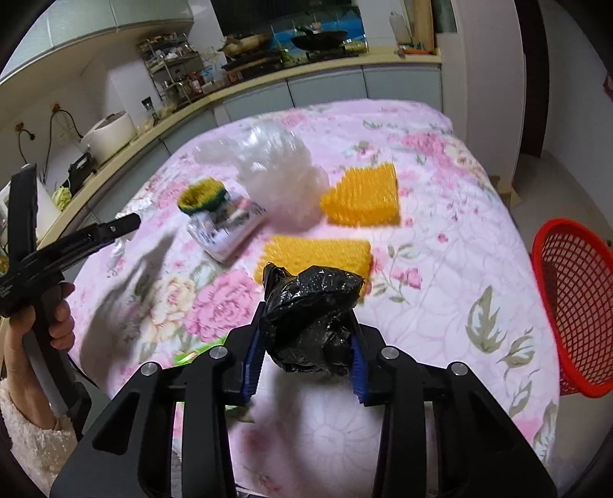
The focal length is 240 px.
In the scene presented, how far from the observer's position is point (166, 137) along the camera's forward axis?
0.760 meters

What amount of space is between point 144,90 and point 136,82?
8.0 centimetres

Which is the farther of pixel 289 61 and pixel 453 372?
pixel 289 61

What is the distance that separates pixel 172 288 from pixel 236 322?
9.1 centimetres

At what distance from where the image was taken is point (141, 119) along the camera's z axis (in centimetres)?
92.8

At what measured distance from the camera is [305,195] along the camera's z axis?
19.5cm

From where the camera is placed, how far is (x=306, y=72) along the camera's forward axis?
864mm

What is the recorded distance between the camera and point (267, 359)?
0.134 m

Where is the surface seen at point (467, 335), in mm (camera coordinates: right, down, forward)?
(97, 49, 109)

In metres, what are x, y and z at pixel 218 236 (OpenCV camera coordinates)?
(-0.075, -0.013, 0.196)

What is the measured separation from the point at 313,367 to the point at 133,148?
887 mm

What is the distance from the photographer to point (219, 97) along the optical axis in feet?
3.222

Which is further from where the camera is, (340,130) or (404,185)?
(340,130)

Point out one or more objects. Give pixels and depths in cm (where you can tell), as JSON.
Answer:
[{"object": "clear bag", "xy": [275, 161]}, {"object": "red basket", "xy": [574, 307]}, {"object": "packet", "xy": [225, 229], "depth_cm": 20.3}, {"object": "table", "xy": [459, 268], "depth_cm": 13.7}]

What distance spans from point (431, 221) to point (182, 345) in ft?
0.724

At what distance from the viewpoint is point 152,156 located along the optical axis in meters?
0.705

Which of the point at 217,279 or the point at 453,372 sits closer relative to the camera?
the point at 453,372

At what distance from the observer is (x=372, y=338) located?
0.285 ft
